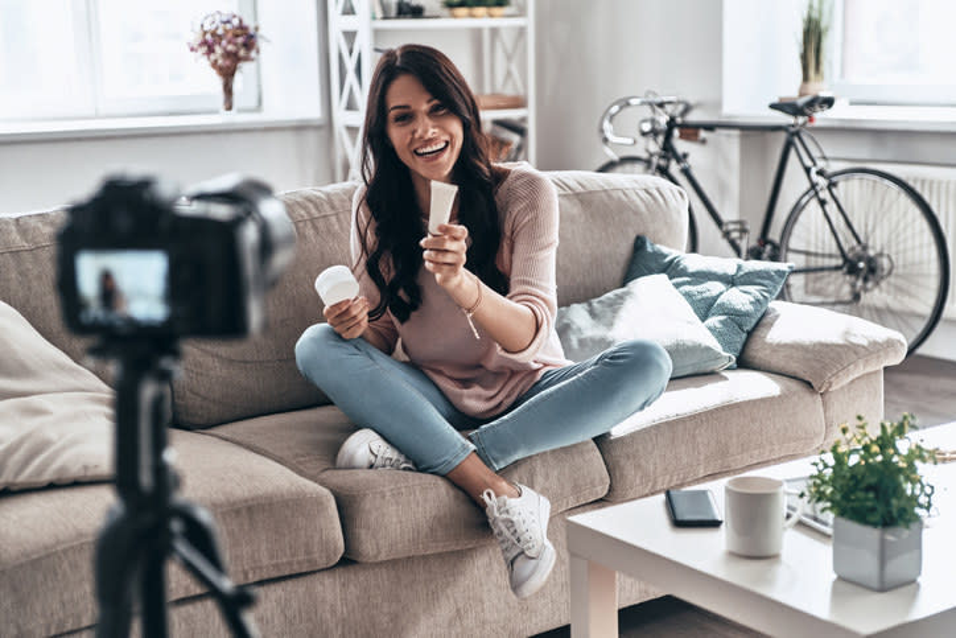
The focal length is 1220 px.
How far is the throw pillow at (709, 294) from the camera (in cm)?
261.5
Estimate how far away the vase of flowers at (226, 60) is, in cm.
455.9
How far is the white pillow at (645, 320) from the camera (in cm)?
248.4
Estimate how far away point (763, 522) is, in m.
1.524
